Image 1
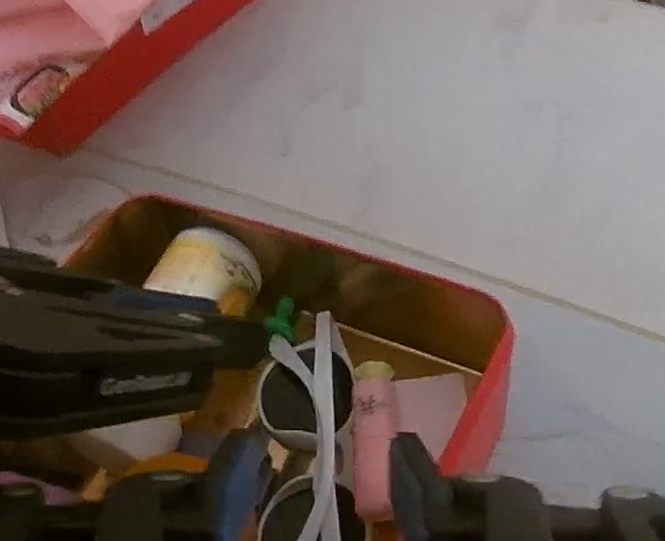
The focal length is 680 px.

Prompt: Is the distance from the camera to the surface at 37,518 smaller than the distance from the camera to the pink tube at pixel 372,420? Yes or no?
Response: yes

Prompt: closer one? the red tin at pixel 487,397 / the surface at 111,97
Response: the red tin at pixel 487,397

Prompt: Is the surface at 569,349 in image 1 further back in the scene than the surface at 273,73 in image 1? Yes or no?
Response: no

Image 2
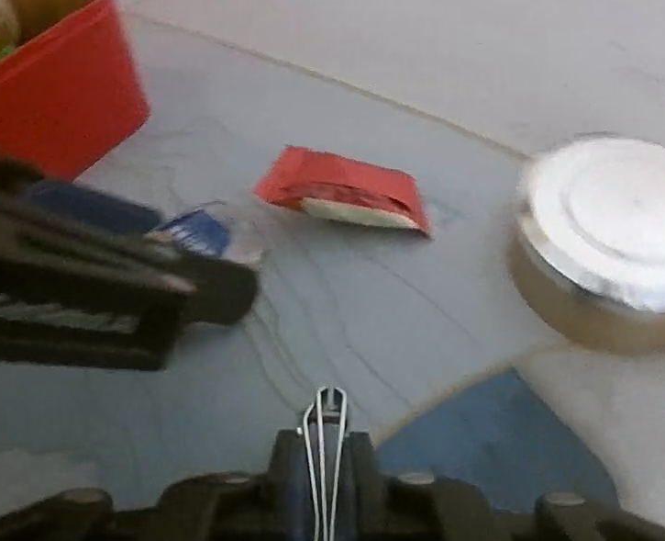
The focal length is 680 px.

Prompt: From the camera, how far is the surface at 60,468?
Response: 184 millimeters

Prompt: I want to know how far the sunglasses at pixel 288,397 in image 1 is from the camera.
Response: 277 millimeters

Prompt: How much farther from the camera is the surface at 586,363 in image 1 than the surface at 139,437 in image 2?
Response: 92 millimeters

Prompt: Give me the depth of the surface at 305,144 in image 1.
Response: 413 millimeters

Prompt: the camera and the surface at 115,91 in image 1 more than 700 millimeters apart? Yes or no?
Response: no

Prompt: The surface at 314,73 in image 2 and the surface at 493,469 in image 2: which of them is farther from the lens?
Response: the surface at 314,73 in image 2

